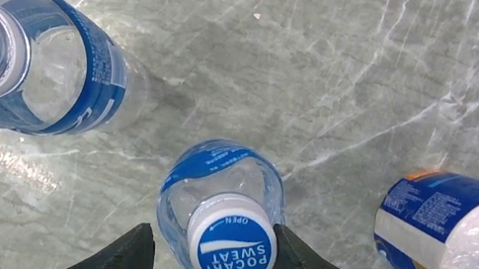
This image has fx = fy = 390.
**To bring the bottle @ (32,66) into the middle of the view after focusing on the blue-and-white cap @ (231,237), should I tell the operator to pan left or right?**
Left

**Suppose the photo is turned upside down. Does the bottle @ (32,66) end up nearer the bottom than the blue-and-white cap @ (231,237)?**
Yes

**If this photo were flipped vertically, which side would the bottle @ (32,66) be on, left or right?**
Left

